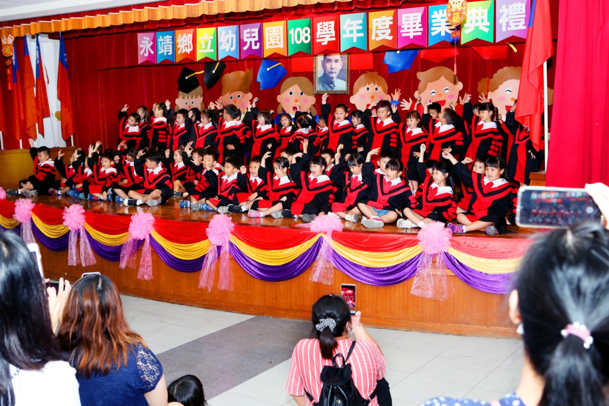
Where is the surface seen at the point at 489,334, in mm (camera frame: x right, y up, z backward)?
(1440, -1021, -4465)

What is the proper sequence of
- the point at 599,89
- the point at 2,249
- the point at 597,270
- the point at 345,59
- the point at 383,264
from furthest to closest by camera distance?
the point at 345,59 → the point at 383,264 → the point at 599,89 → the point at 2,249 → the point at 597,270

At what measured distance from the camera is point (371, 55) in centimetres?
825

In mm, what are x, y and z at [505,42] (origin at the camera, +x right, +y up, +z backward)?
(2428, 1937, -6938)

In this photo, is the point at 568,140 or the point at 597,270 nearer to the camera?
the point at 597,270

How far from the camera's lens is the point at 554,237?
87 cm

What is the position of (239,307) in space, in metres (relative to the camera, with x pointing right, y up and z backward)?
(-0.60, -0.97, -5.31)

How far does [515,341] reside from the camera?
431cm

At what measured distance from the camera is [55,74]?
10.1 meters

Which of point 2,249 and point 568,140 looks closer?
point 2,249

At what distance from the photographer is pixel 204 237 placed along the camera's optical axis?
5305 mm

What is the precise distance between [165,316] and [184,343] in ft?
2.63

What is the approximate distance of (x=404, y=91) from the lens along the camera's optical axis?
26.7 ft

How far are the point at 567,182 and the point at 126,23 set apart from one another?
21.7 ft

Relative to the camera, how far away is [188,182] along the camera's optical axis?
7.30 m

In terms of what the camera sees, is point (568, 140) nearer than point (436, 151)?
Yes

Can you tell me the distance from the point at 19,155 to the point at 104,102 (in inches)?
69.2

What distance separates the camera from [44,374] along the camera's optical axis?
4.05 feet

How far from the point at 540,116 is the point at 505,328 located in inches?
64.9

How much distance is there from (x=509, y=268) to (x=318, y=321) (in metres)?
2.54

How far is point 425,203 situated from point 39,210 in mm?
4353

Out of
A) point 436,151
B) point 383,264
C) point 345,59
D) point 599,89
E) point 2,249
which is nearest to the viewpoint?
point 2,249

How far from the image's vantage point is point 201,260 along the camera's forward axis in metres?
5.35
